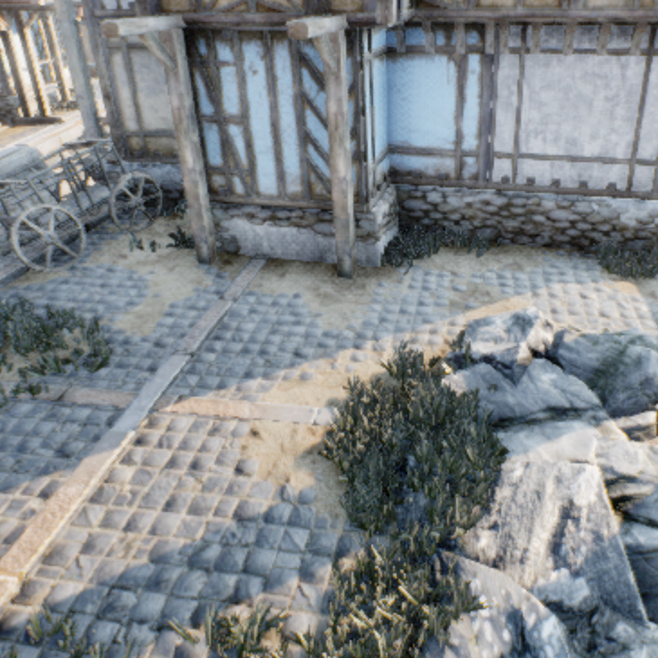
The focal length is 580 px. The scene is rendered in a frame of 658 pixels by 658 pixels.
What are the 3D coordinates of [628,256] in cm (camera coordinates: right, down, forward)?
(501, -120, 904)

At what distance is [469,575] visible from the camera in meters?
5.01

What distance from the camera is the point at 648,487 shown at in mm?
5314

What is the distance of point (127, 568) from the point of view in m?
5.60

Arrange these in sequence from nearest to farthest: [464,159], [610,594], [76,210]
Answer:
1. [610,594]
2. [464,159]
3. [76,210]

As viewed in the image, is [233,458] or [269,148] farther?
[269,148]

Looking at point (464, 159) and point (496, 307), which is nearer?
point (496, 307)

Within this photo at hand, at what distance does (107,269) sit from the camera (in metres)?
10.6

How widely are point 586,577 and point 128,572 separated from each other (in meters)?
3.84

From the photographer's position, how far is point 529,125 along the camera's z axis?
9.23 meters

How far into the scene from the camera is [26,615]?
5.37m

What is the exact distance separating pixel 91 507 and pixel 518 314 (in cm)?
517

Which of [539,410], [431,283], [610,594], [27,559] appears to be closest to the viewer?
[610,594]

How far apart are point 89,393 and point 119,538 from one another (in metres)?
2.35

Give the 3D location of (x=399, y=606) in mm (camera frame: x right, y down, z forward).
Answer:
(604, 2164, 5010)

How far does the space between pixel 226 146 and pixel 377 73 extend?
112 inches

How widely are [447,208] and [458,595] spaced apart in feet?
23.3

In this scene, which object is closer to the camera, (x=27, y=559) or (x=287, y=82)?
(x=27, y=559)

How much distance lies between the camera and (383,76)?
9381 mm

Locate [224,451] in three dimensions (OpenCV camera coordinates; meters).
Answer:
(-1.06, 1.24, 6.64)

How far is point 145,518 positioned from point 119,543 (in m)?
0.29

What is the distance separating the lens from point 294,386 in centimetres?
744

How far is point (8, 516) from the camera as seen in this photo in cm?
623
